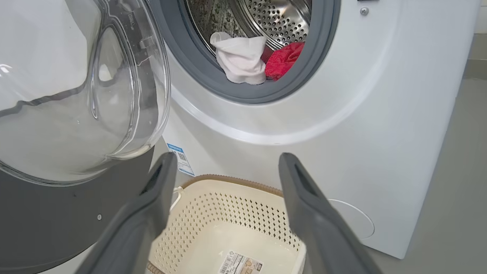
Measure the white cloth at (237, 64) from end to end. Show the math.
Actual size ~ 8.9 cm
Opposite edges: (237, 83), (238, 37)
Size in the image = sqrt((238 - 237)**2 + (83 - 37)**2) = 46 px
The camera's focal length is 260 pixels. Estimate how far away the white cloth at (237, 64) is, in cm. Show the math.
Depth = focal length * actual size / size in the image = 260 * 8.9 / 46 = 50.3 cm
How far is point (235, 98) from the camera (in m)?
0.494
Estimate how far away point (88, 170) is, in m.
0.323
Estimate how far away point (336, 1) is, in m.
0.298
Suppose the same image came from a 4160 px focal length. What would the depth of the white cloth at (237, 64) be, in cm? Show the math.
Depth = focal length * actual size / size in the image = 4160 * 8.9 / 46 = 804.9 cm
